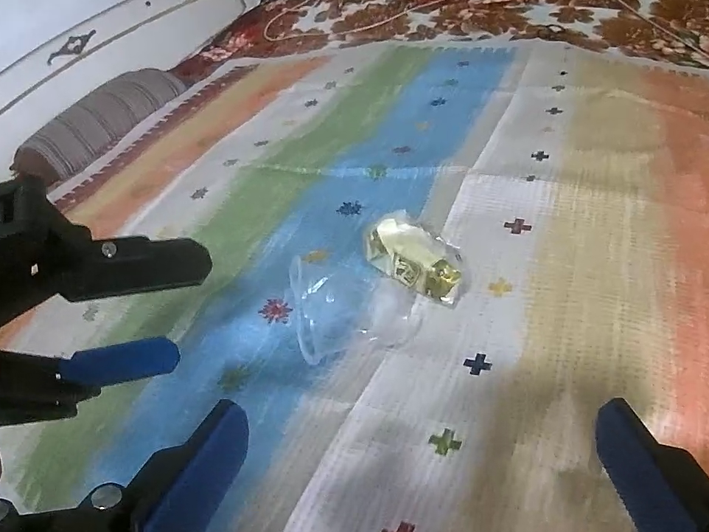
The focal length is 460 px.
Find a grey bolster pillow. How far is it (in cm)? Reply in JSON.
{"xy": [102, 125], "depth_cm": 68.8}
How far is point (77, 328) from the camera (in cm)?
32.4
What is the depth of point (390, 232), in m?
0.31
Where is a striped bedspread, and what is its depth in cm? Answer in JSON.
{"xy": [647, 332], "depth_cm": 25.3}
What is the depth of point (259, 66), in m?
0.83
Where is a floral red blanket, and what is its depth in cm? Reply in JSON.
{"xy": [500, 7], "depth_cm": 81.9}
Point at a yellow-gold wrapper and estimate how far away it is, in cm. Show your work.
Position in the image: (418, 258)
Edges: (400, 283), (434, 233)
Apparent span = sqrt((434 - 400)**2 + (283 - 233)**2) = 60 px
Physical span ~ 4.0 cm
Depth = focal length * physical span / apparent span = 460 * 4.0 / 60 = 30.7 cm
